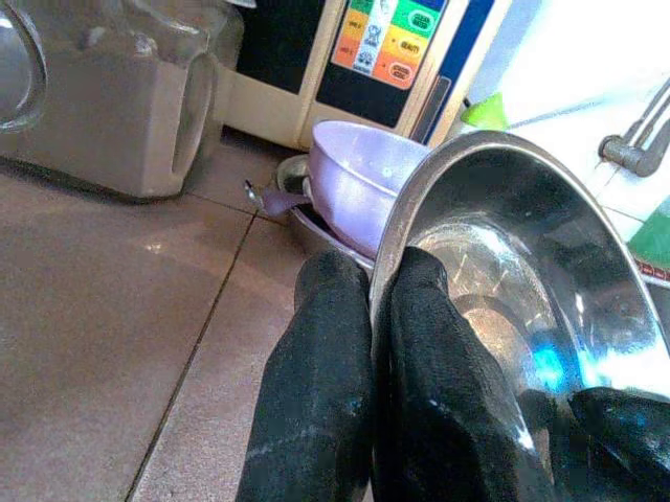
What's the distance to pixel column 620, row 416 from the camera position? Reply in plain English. Roughly 15.2 cm.
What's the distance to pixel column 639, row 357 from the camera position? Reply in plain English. Roughly 17.3 cm.
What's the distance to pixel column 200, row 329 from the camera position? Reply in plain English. Roughly 19.3 cm.
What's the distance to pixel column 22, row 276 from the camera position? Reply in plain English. Roughly 18.2 cm.
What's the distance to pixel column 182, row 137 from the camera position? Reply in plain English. Roughly 23.9 cm.
